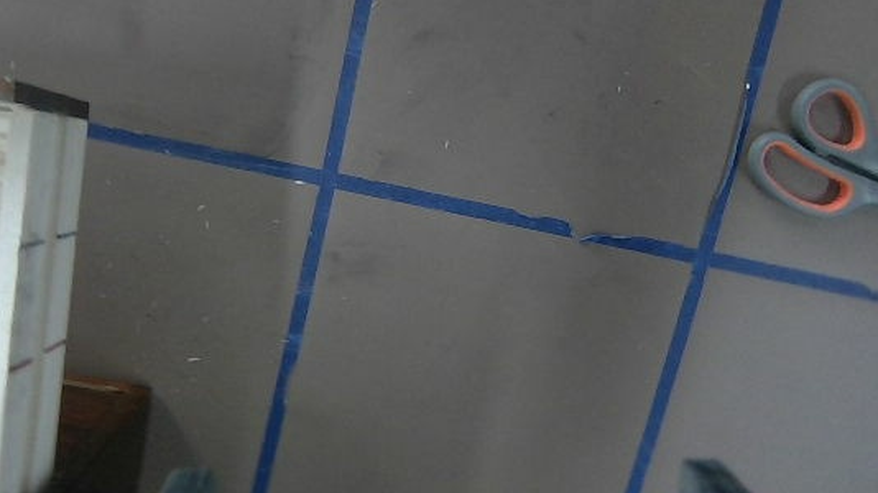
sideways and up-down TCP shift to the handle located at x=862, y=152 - 28 cm to the right / 6 cm up
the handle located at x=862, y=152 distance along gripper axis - 32 cm
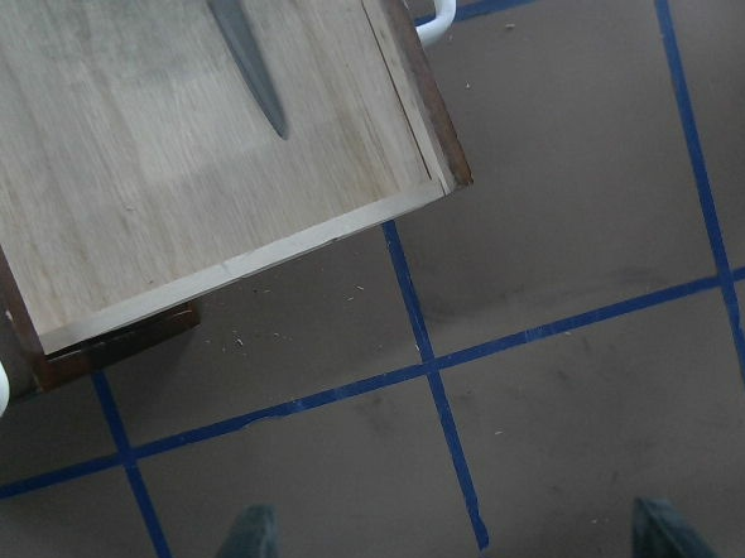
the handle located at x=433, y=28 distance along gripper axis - 15 cm
